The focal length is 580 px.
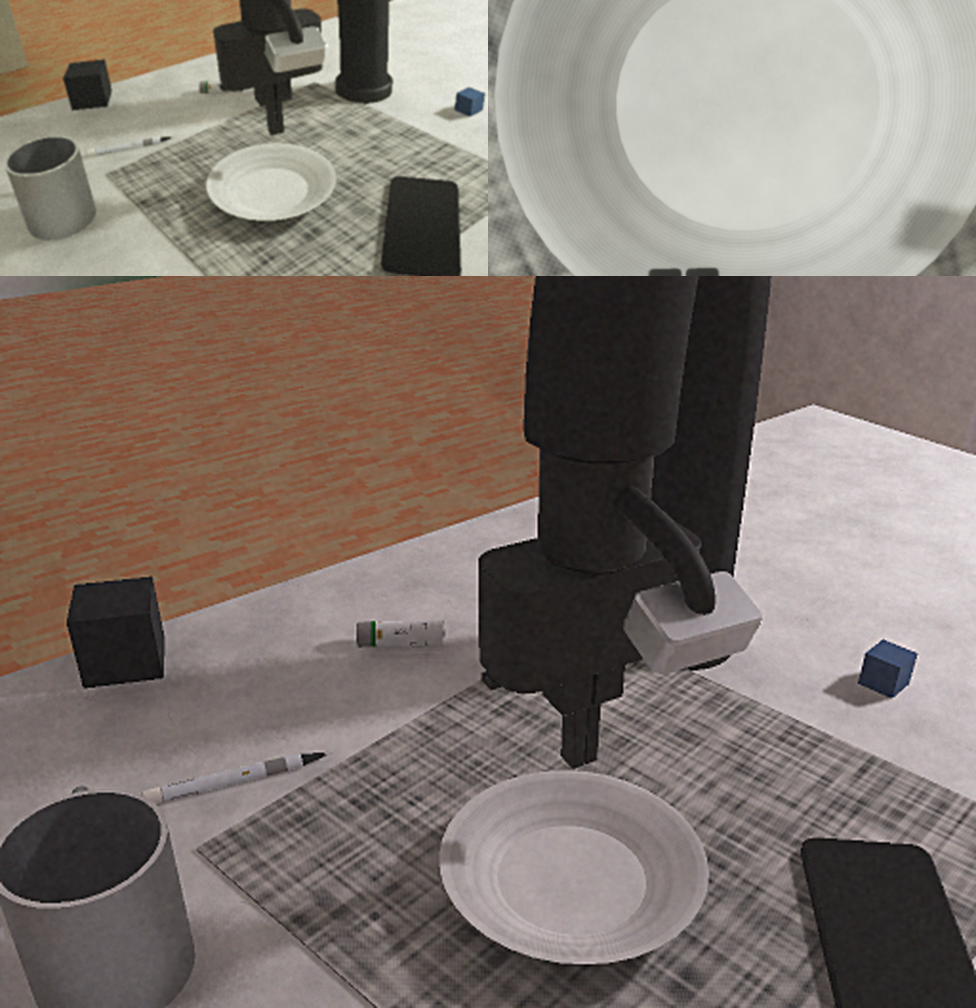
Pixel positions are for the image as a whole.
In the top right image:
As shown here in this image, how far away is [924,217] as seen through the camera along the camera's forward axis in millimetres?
196

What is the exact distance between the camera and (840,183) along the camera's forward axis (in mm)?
204

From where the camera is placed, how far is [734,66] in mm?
189

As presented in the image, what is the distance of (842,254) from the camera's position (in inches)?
7.98

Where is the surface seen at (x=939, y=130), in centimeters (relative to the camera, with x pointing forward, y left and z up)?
(19.1, -6.7, 0.2)

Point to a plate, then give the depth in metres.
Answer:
(752,116), 0.194 metres

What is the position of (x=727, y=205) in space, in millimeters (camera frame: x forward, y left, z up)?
(203, 2, -24)

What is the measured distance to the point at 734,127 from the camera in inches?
7.67

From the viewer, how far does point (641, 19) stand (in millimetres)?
181

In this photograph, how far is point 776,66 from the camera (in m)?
0.190

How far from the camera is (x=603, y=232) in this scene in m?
0.192
